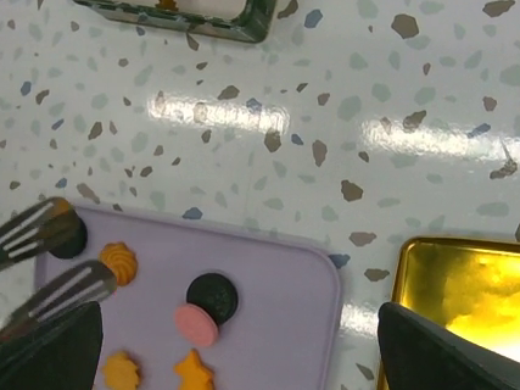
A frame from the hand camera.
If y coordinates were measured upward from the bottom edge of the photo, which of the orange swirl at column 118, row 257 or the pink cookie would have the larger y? The orange swirl
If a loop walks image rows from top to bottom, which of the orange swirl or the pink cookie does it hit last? The pink cookie
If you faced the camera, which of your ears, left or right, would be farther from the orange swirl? Left
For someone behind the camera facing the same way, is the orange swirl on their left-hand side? Yes
